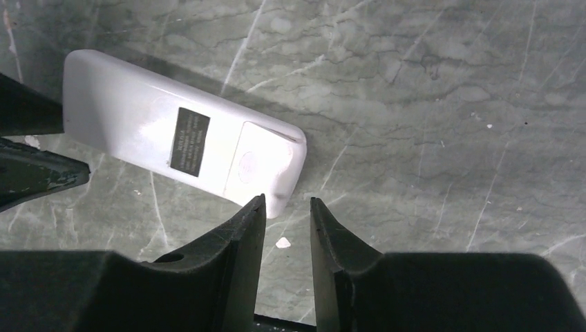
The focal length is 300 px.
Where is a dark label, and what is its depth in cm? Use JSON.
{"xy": [192, 126], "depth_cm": 15.7}
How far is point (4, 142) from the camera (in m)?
0.127
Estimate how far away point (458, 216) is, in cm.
18.0
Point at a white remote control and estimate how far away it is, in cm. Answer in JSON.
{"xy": [162, 124], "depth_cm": 15.8}
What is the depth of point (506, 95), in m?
0.151
